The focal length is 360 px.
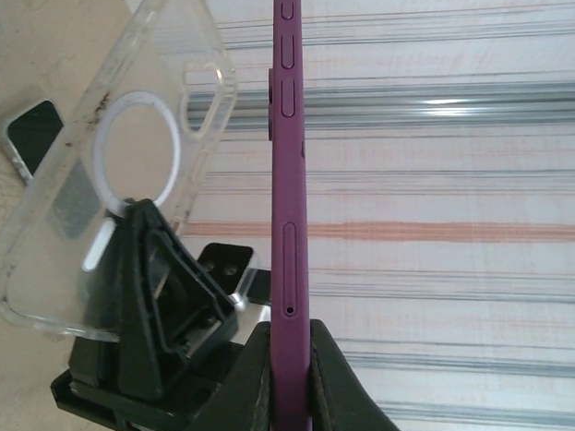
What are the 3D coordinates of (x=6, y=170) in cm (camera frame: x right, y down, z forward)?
(-26.4, -4.2, 33.1)

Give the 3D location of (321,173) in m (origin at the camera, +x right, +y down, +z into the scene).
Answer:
(0.067, -0.082, 0.712)

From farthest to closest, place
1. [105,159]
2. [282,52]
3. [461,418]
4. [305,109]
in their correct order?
[305,109]
[461,418]
[105,159]
[282,52]

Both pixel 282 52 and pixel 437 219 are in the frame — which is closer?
pixel 282 52

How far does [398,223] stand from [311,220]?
0.16 metres

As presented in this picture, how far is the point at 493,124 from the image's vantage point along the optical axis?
2.313 feet

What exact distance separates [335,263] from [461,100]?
1.313ft

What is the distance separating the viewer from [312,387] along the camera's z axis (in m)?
0.07

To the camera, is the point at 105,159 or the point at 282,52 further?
the point at 105,159

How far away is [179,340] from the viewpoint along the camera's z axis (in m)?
0.17

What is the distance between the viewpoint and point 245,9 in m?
0.54

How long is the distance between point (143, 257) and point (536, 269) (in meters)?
0.69

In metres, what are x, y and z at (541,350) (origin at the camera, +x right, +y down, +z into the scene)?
(0.414, 0.220, 0.586)

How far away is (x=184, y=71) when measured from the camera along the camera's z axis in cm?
16.8

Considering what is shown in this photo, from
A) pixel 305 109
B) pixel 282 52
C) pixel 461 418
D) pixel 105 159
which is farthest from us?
pixel 305 109

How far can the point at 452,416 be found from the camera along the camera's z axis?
0.57 metres

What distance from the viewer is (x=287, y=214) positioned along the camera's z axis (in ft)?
0.27

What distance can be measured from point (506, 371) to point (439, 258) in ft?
0.67

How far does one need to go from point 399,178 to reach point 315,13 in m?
0.33

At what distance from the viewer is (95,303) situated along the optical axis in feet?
0.48

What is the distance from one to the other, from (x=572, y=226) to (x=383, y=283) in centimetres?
35.0

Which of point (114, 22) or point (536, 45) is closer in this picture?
point (114, 22)

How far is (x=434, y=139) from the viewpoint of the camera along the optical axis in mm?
709
